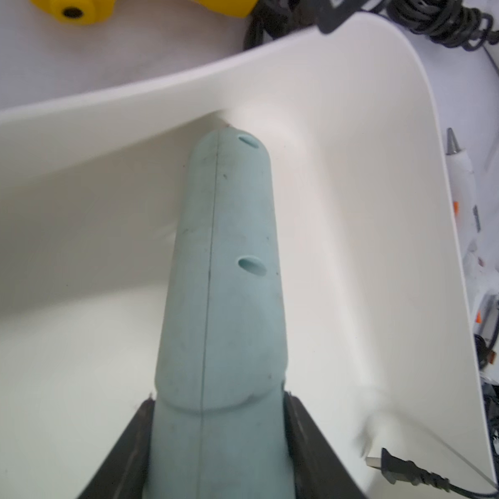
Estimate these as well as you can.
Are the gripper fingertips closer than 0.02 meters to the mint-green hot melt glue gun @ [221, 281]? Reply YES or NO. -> NO.
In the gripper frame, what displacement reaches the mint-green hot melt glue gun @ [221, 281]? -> 0.003 meters right / 0.042 meters up / 0.008 meters forward.
